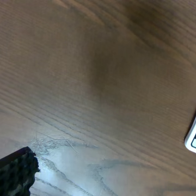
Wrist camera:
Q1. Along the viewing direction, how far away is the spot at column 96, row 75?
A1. 279 mm or so.

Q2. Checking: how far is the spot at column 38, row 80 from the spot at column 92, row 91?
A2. About 81 mm.

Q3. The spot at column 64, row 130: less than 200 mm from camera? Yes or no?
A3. No

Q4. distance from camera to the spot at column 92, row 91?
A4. I'd say 278 mm.

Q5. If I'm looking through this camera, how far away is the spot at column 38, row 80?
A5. Somewhere near 277 mm.

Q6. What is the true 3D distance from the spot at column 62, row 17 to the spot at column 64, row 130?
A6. That's roughly 173 mm.

